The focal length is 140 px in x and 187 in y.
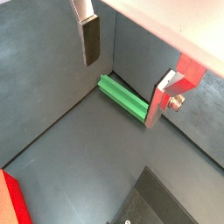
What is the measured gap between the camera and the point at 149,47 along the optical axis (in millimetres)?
351

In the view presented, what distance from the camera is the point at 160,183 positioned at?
9.31 inches

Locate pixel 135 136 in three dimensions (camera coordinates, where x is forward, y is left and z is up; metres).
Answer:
(0.319, -0.060, -0.042)

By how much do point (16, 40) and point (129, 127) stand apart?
284mm

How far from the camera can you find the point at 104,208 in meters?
0.252

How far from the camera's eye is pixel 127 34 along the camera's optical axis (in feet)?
1.258

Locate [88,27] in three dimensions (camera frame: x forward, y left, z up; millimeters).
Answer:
(134, 20, 63)

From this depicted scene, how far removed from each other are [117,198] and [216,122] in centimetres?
23.4

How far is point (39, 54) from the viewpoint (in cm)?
30.3

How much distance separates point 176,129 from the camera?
32.7 cm

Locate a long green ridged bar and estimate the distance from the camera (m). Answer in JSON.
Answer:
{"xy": [122, 96], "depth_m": 0.345}

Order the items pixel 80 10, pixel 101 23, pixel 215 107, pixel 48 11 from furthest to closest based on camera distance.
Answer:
1. pixel 101 23
2. pixel 48 11
3. pixel 215 107
4. pixel 80 10

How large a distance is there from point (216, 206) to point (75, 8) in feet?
1.089

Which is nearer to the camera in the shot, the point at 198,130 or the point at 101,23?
the point at 198,130

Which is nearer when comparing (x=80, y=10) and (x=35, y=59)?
(x=80, y=10)

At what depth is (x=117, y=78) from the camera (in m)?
0.404

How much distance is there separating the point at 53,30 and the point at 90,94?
0.146 metres

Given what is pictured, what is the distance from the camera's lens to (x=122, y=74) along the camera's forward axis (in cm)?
39.0
